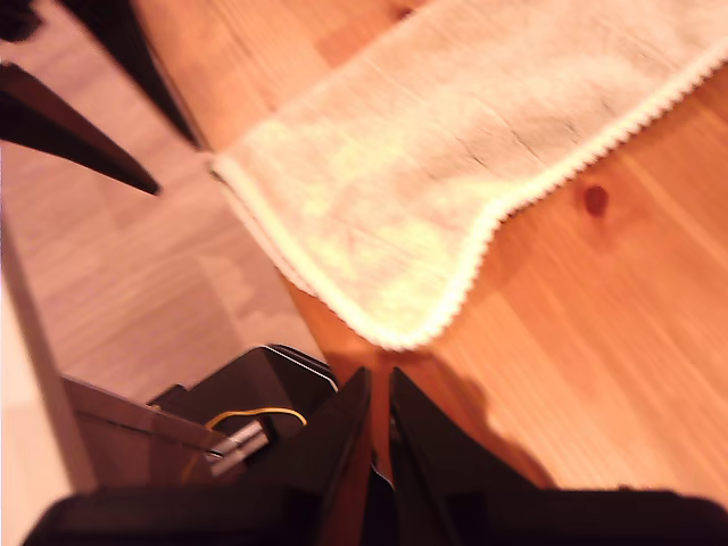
In terms of distance to the camera, which is greater: the surface at <448, 90> or the surface at <237, 311>? Tell me briefly.

The more distant is the surface at <237, 311>.

Which object has the greater depth, the towel at <455, 172> or the surface at <211, 259>? Tell me briefly.

It's the surface at <211, 259>.

Need depth of the surface at <588, 386> from the camera. Roughly is fine. Tell me briefly.

22 centimetres.

Let me know the depth of the surface at <663, 79>. Roughly is fine. Tell me briefly.

Looks like 27 centimetres.

Tell me the distance from the viewpoint to the surface at <563, 232>. Roughly is fine. Tell me briefly.

Maybe 25 centimetres.

Compute the depth of the surface at <611, 190> in camera coordinates. Roughly is fine. Tell me briefly.

Roughly 25 centimetres from the viewpoint.

dist the surface at <563, 232> to the surface at <237, 311>? Roughly is fine. Tell me briefly.

The distance is about 97 centimetres.

